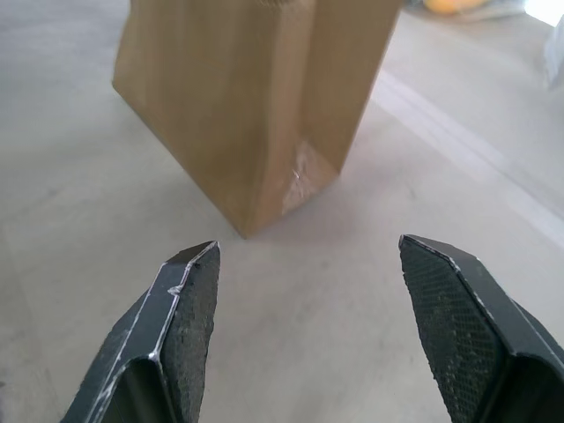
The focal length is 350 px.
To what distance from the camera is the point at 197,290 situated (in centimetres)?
7.8

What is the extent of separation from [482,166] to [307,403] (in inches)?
8.71

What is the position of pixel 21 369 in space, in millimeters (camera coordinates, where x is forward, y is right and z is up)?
(144, -107, -66)

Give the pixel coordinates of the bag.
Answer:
(247,106)

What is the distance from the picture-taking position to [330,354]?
0.160 m

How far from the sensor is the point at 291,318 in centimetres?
17.1

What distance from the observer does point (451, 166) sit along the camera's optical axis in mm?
261

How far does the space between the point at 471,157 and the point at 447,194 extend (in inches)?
2.04

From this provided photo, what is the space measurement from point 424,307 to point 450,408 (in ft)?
0.075

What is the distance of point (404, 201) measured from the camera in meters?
0.233

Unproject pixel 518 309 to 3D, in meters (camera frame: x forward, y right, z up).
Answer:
(0.064, 0.045, -0.018)

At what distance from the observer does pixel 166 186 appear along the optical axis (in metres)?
0.215

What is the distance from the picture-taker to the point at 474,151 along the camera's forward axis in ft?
0.903

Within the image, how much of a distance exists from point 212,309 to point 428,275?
0.056 m

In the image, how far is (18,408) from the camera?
0.136 metres

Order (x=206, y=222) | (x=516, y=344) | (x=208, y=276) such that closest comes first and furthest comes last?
(x=516, y=344)
(x=208, y=276)
(x=206, y=222)

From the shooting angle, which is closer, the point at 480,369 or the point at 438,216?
the point at 480,369

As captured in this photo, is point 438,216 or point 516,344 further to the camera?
point 438,216
